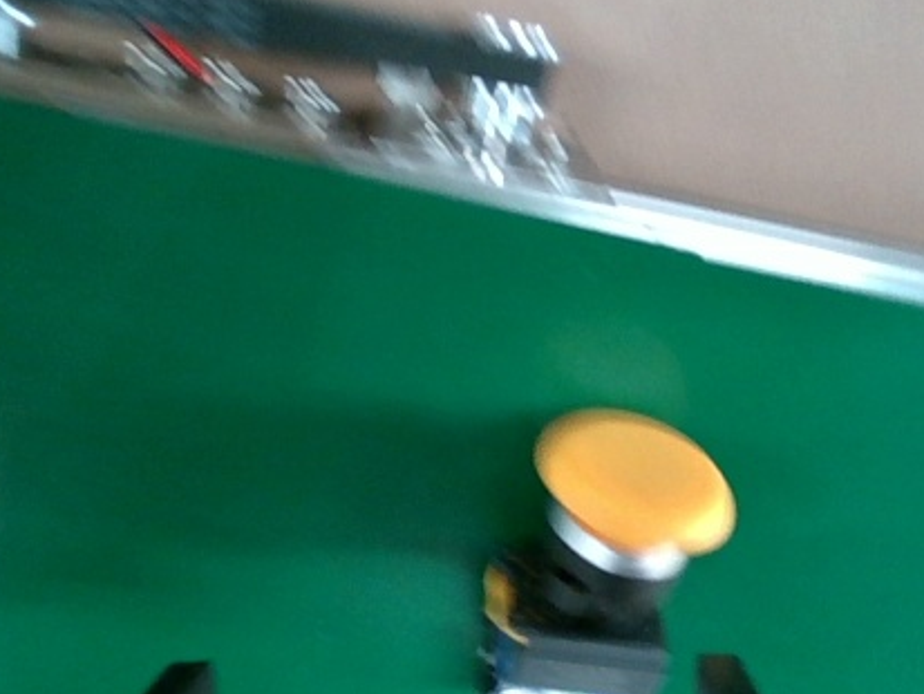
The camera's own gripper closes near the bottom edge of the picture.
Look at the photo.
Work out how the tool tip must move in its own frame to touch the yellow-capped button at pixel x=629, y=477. 1.4 inches to the right, then 1.4 inches up, then 0.9 inches forward.
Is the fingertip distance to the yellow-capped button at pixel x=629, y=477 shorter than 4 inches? Yes.
